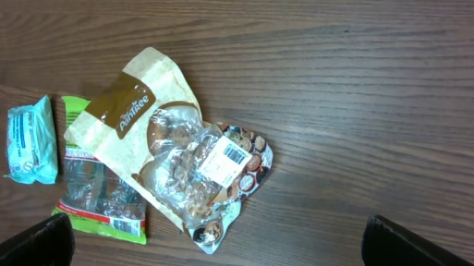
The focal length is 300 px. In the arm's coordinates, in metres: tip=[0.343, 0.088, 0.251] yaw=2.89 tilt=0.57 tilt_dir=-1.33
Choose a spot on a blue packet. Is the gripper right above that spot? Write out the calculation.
Blue packet: at (30, 140)
Where the gripper would land: (283, 166)
Gap right in the picture: about -0.343 m
Gap up in the picture: about 0.029 m
Picture right, in the arm's axes = (cos(yaw), sin(yaw)) = (cos(2.89), sin(2.89)) = (-0.969, 0.249)
Picture up, in the arm's axes = (-sin(yaw), cos(yaw)) = (-0.249, -0.969)
Move = gap right * picture right + gap up * picture up = -0.343 * (-0.969, 0.249) + 0.029 * (-0.249, -0.969) = (0.325, -0.114) m
Target = tip + move = (0.343, 0.088) + (0.325, -0.114) = (0.668, -0.026) m
Distance to move = sqrt(0.325^2 + (-0.114)^2) = 0.344 m
Lined up (within 0.02 m)? 0.344 >= 0.02, so no
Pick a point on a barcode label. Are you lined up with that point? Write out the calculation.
Barcode label: at (222, 167)
Where the gripper would land: (283, 166)
Gap right in the picture: about -0.065 m
Gap up in the picture: about -0.001 m
Picture right, in the arm's axes = (cos(yaw), sin(yaw)) = (cos(2.89), sin(2.89)) = (-0.969, 0.249)
Picture up, in the arm's axes = (-sin(yaw), cos(yaw)) = (-0.249, -0.969)
Move = gap right * picture right + gap up * picture up = -0.065 * (-0.969, 0.249) + (-0.001) * (-0.249, -0.969) = (0.063, -0.015) m
Target = tip + move = (0.343, 0.088) + (0.063, -0.015) = (0.406, 0.073) m
Distance to move = sqrt(0.063^2 + (-0.015)^2) = 0.065 m
Lined up (within 0.02 m)? 0.065 >= 0.02, so no
